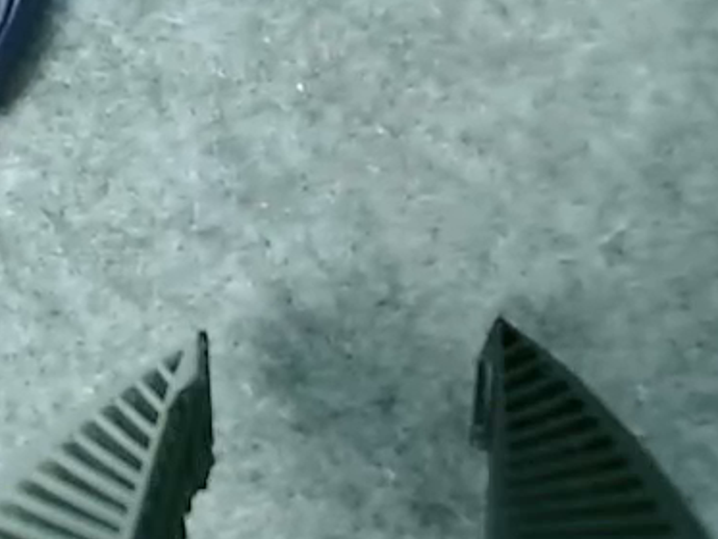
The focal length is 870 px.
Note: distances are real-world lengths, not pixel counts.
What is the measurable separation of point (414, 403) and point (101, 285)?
4.9 cm

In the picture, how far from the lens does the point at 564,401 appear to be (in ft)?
0.345

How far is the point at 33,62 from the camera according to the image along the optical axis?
0.122m

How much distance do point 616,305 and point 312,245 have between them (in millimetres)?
43

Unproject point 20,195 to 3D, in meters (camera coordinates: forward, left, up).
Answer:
(0.126, 0.050, 0.011)

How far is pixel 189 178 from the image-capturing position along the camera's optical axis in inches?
4.87

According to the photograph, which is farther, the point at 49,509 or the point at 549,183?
the point at 549,183

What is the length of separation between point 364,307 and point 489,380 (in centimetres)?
2.3

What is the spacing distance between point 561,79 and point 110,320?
0.073 metres

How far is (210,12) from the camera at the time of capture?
0.120 meters

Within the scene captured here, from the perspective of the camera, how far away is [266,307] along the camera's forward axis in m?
0.126

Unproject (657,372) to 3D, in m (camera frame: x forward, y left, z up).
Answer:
(0.125, -0.041, -0.014)

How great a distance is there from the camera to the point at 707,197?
0.121 m

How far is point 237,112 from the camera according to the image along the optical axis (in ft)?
0.400

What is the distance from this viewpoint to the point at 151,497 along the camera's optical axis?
3.58 inches

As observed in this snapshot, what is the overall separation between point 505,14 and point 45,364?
0.276ft

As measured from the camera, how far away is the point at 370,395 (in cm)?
12.7

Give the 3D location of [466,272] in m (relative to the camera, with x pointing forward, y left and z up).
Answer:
(0.124, -0.015, 0.000)

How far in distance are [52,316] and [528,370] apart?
0.069 m

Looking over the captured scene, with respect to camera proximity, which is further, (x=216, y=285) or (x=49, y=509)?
(x=216, y=285)
